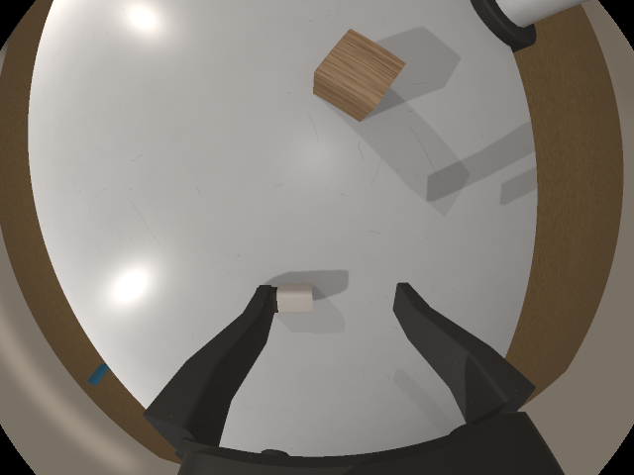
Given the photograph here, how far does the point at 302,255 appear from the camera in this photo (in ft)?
0.570

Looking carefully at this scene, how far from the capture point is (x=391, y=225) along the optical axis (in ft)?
0.555

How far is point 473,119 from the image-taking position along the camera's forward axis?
0.144 m

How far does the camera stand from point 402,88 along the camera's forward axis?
0.138 metres

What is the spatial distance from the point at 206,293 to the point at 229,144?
126 mm

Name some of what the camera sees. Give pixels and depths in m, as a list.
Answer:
- block [356,74]: 0.103 m

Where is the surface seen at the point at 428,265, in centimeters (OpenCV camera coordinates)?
(9.6, 2.4, 18.1)

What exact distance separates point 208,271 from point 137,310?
0.387 feet

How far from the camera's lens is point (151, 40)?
0.111 metres

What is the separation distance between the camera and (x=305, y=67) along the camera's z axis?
13.3cm

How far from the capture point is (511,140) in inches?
5.83

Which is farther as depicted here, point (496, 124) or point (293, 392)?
point (293, 392)

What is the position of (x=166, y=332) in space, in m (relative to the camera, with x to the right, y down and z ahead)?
(-0.162, 0.102, 0.195)

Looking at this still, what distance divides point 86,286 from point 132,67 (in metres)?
0.256

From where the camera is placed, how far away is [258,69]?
13.2 centimetres

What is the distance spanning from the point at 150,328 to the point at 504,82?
17.69 inches

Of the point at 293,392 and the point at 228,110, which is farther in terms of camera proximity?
the point at 293,392
